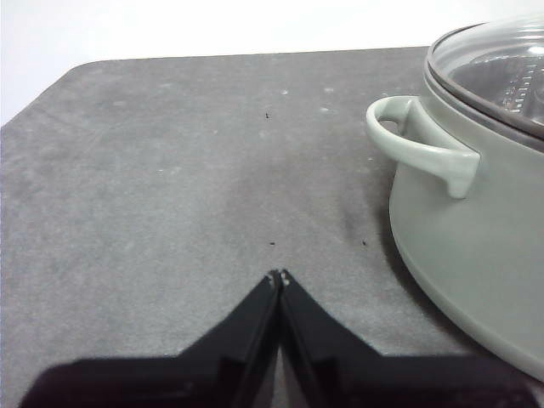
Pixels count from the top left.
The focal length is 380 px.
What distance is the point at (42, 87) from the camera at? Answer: about 77.3 cm
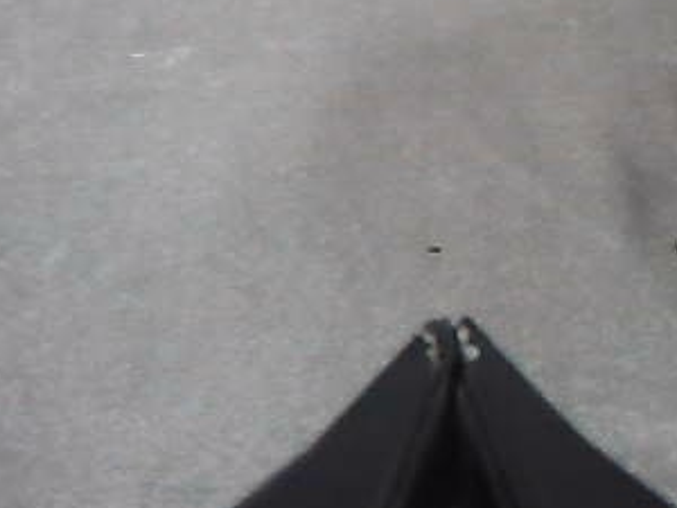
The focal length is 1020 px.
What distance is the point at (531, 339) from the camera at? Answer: about 28.1 cm
